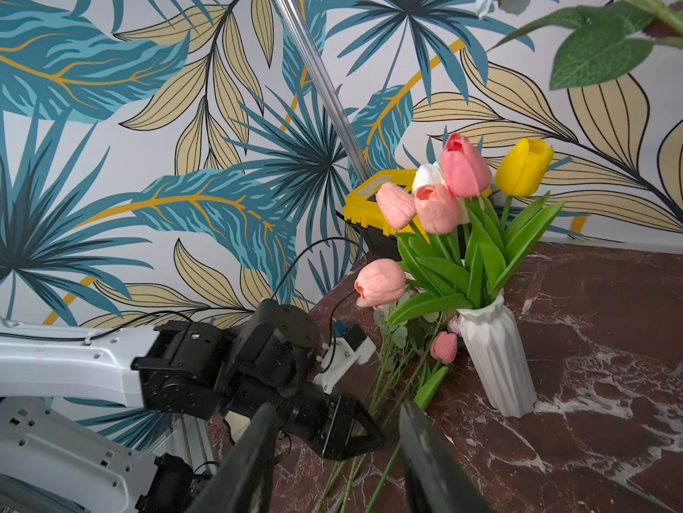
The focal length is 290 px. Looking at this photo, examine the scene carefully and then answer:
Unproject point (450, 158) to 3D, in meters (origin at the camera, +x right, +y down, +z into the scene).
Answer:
(0.081, -0.068, 0.215)

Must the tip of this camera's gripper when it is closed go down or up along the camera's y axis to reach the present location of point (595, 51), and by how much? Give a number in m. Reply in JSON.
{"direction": "up", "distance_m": 0.135}

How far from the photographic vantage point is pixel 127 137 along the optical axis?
575 mm

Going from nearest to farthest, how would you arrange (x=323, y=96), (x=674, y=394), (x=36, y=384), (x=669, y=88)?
(x=36, y=384) < (x=674, y=394) < (x=669, y=88) < (x=323, y=96)

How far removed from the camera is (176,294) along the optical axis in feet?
2.191

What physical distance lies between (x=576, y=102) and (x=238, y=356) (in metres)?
0.593

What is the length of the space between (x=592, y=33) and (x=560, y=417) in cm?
39.3

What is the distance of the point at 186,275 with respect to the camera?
26.53 inches

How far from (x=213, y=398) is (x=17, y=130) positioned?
1.934 ft

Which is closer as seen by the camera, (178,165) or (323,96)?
(178,165)

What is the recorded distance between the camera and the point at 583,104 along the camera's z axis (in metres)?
0.451

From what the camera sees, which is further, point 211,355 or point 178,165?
point 178,165

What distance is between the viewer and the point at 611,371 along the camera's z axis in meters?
0.374

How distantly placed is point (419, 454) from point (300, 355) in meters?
0.221

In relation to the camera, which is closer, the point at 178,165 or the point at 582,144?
the point at 582,144

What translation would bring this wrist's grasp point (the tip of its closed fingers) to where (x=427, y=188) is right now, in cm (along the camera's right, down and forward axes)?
(7.1, -10.1, 14.0)

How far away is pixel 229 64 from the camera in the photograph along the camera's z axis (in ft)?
2.182

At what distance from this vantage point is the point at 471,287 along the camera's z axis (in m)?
0.292

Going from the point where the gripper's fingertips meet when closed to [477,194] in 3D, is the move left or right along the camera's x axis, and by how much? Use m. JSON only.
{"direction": "right", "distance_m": 0.106}

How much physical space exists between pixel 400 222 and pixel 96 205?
0.620 m

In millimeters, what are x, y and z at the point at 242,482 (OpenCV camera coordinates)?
(-22, 47, 64)

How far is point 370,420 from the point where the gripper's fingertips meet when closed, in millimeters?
306

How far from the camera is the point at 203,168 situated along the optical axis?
664 millimetres

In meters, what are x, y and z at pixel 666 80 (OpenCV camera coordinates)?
(0.423, -0.214, 0.380)

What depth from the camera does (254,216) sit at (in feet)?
2.453

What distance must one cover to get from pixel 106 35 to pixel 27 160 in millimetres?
260

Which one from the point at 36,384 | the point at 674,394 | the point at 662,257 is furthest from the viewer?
the point at 662,257
